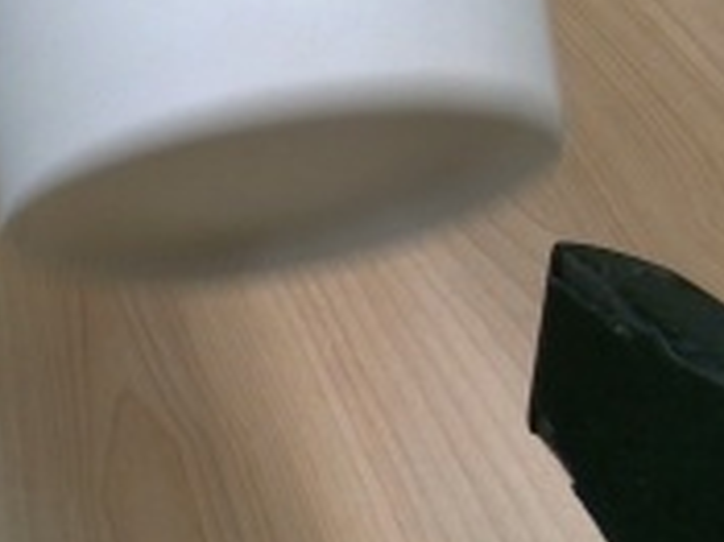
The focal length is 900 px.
> The spot at pixel (647, 14) or the spot at pixel (155, 415), farther from camera? Format: JSON
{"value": "spot at pixel (647, 14)"}
> Depth to the spot at pixel (266, 432), please. Report lengths in cm. Format: JSON
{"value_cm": 23.4}
> Can you tell me whether the spot at pixel (606, 436) or the spot at pixel (717, 2) is closer to the camera? Format: JSON
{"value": "spot at pixel (606, 436)"}
